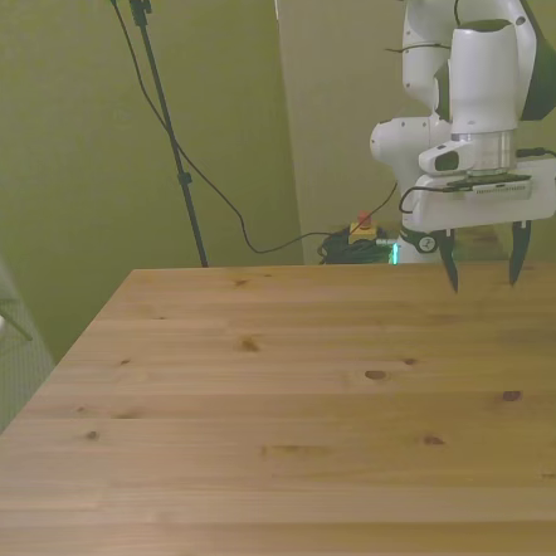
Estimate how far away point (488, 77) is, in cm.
59.6
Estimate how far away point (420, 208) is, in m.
0.67
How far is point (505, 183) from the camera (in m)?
0.67
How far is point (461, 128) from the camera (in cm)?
63.6
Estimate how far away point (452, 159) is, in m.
0.64
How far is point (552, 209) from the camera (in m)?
0.68
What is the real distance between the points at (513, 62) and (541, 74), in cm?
9.3
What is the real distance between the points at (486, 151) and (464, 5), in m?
0.31
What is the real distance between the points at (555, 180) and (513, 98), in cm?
12.7
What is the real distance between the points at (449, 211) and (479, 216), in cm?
4.3
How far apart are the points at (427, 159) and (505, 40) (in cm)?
16.1
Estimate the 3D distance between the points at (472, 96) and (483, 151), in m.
0.07
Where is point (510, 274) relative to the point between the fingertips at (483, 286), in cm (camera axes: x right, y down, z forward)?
3.9, -1.7, -0.2
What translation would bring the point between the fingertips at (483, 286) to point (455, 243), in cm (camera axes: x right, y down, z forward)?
-4.9, -6.0, -3.7
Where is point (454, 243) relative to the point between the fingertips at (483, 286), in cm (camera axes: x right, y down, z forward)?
-5.1, -6.0, -3.7
